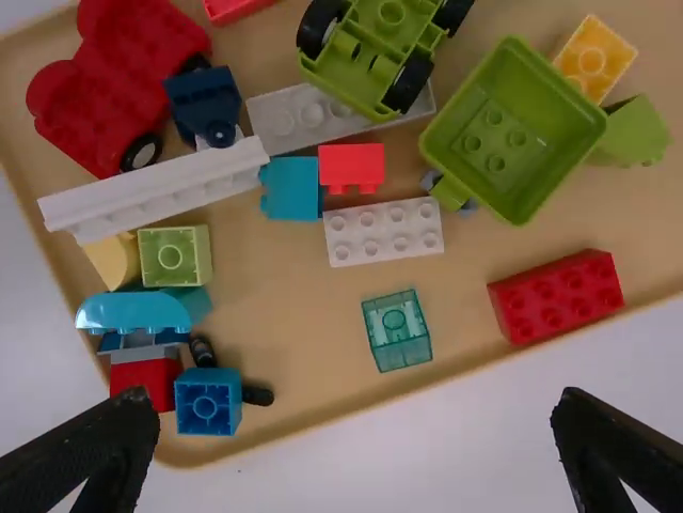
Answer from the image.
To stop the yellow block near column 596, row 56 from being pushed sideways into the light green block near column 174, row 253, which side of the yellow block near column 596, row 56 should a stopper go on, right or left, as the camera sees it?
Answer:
Left
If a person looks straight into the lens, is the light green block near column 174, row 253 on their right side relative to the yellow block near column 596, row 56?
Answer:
Yes
